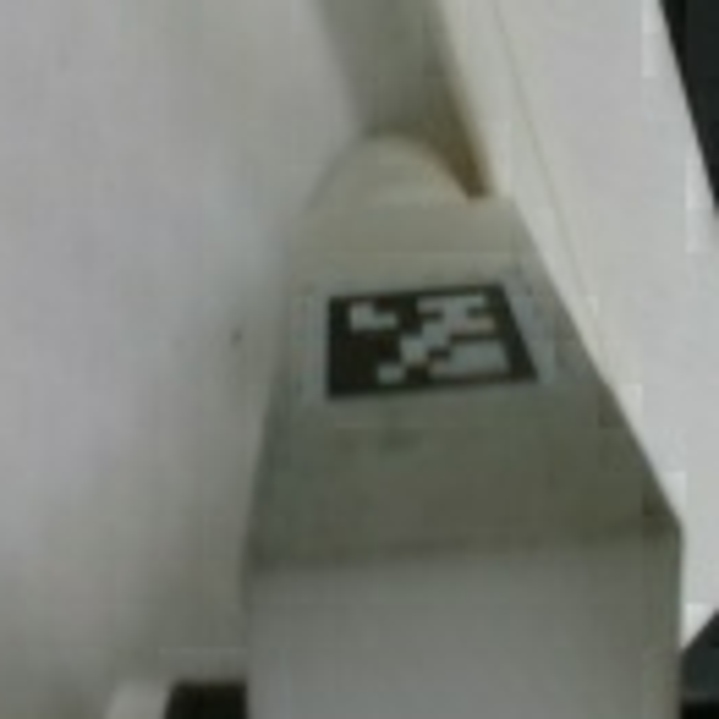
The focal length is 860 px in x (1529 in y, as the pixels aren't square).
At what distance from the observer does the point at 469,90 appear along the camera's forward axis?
119mm

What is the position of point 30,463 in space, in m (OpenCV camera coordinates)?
(-0.056, 0.010, 0.150)

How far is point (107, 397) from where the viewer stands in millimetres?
149

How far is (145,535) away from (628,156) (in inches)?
3.48

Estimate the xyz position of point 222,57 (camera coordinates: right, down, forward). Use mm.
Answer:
(-22, -28, 141)

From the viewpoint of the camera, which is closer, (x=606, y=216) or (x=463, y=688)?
(x=463, y=688)

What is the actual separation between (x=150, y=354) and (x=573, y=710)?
10.2cm

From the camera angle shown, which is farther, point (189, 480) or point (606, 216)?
point (189, 480)

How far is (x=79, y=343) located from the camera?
0.147m

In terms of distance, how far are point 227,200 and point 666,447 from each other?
7.4cm

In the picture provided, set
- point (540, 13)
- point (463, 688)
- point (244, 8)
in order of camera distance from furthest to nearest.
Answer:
point (244, 8), point (540, 13), point (463, 688)

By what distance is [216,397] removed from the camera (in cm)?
15.1

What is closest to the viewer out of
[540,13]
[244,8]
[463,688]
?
[463,688]

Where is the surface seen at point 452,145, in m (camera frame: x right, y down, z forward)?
(0.016, -0.020, 0.146)

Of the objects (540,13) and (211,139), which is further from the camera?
(211,139)

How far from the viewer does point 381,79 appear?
14.4cm

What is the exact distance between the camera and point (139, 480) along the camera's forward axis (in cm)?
15.2

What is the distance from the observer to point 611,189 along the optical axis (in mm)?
124

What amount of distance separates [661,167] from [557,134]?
1.6 centimetres

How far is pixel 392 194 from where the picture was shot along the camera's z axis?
0.133 m

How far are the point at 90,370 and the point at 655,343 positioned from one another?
0.301 ft

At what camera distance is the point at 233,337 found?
0.150 m
